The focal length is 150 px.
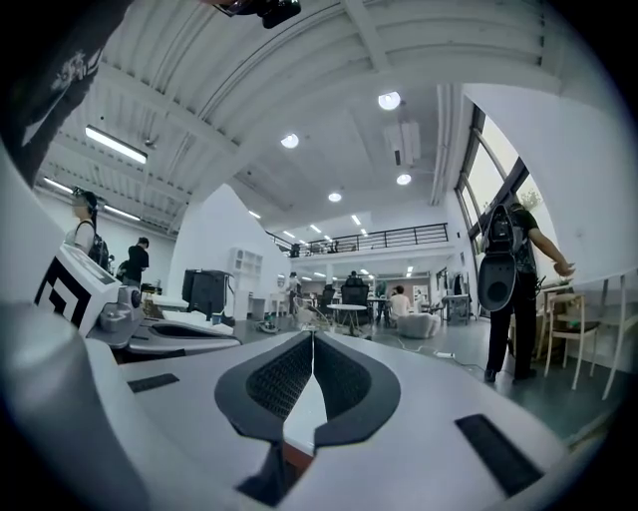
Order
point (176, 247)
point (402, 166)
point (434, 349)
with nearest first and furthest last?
point (434, 349) < point (176, 247) < point (402, 166)

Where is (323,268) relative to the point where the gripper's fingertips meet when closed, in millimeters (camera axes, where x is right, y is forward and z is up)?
(375, 7257, -515)

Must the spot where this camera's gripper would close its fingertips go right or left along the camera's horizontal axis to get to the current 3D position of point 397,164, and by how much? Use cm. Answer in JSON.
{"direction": "right", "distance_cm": 246.6}

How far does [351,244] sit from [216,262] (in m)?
5.354

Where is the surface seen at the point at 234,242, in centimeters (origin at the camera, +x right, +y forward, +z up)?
(-219.8, 379.5, 41.8)

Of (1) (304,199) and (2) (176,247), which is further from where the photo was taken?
(1) (304,199)

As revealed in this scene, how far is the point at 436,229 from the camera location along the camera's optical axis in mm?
4979

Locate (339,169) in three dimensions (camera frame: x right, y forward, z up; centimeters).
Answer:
(90.3, 528.9, 339.6)

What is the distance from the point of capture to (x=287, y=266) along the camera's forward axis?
19.880 ft

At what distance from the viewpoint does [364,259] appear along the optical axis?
6144 mm

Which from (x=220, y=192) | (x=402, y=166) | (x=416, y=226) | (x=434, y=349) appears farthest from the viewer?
(x=416, y=226)

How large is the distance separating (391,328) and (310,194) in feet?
20.788

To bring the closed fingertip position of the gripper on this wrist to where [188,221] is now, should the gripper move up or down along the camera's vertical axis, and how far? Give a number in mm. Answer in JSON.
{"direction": "up", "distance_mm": 747}

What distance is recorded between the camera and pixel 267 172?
5650 mm

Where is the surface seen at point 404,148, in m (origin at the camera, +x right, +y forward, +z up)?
(2.732, 3.679, 3.382)

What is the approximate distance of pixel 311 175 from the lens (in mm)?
5707

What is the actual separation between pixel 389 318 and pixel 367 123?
552.6 cm

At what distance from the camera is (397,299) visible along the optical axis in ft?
10.898

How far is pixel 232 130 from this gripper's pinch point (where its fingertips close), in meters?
2.306

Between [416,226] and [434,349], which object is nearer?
[434,349]

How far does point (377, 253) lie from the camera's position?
19.457 feet

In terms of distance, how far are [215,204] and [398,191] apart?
6.593 m

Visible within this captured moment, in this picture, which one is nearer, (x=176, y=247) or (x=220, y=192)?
(x=176, y=247)

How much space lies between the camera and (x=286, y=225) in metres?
8.501

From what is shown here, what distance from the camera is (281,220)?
8626mm

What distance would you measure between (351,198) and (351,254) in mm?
2645

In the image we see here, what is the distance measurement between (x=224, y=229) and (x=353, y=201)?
5.521 m
